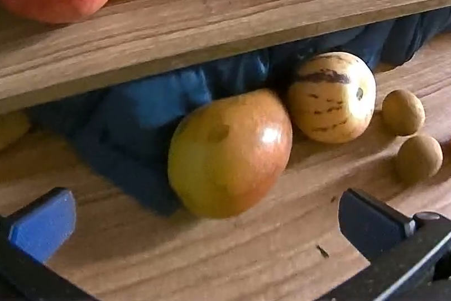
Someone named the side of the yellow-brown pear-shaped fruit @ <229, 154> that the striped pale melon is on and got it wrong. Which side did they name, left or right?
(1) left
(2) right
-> 1
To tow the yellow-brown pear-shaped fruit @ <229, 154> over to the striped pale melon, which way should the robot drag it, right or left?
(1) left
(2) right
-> 2
